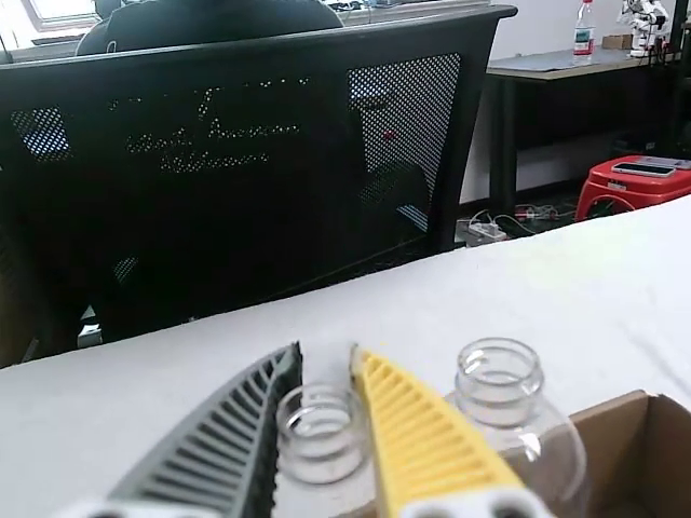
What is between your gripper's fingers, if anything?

A clear, round-rimmed glass container is between the fingers.

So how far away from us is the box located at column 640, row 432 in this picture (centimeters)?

Seen from the camera, the box located at column 640, row 432 lies at a depth of 15.9 centimetres.

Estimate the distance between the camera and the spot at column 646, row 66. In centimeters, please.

The camera is separated from the spot at column 646, row 66 by 162.6 centimetres.

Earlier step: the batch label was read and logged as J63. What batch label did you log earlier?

J63

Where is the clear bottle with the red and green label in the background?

On the desk at the back

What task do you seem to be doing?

I seem to be handling clear glass containers near an open cardboard box.

